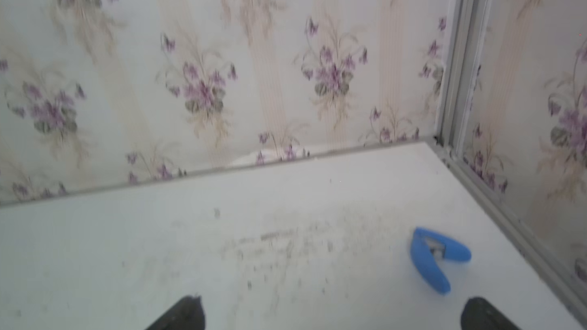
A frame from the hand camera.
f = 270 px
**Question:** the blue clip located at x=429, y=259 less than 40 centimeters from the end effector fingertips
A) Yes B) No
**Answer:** A

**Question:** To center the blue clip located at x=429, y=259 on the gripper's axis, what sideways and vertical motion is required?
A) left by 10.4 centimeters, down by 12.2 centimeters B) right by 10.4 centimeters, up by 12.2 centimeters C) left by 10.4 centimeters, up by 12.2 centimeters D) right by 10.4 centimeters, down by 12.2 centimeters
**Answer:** D

